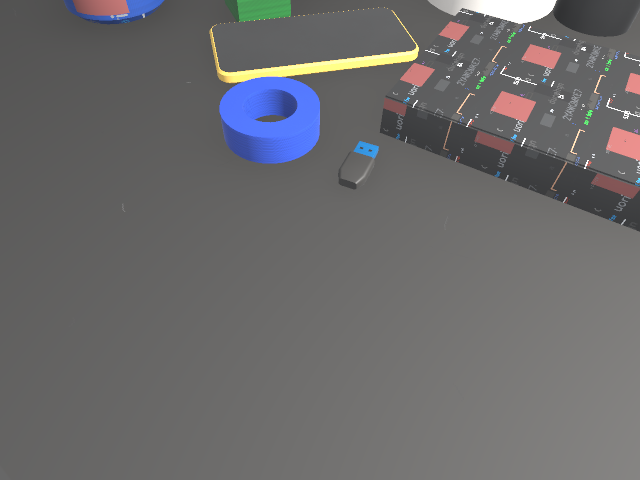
[request] I'm trying to figure out if the plug at pixel (357, 165) or the surface at (561, 51) is closer to the camera. Which?
[reply] The plug at pixel (357, 165).
[request] Between the phone at pixel (310, 44) and the surface at (586, 152), which is at greater depth?
[reply] The phone at pixel (310, 44).
[request] Let me check the distance from the surface at (192, 142) to the plug at pixel (357, 165).
[reply] 10.1 centimetres.
[request] What's the depth of the surface at (490, 151) in this frame?
[reply] 25.5 centimetres.
[request] How far off is the phone at pixel (310, 44) from the surface at (586, 152)?
[reply] 19.6 centimetres.
[request] Determine whether the surface at (336, 262) is located at a distance greater than 10 centimetres from the camera. Reply YES or NO.
[reply] YES.
[request] Which is the more faraway one, the surface at (528, 19) or the surface at (477, 44)?
[reply] The surface at (528, 19).
[request] What is the distance between the camera and the surface at (192, 142)?
[reply] 27.8 centimetres.
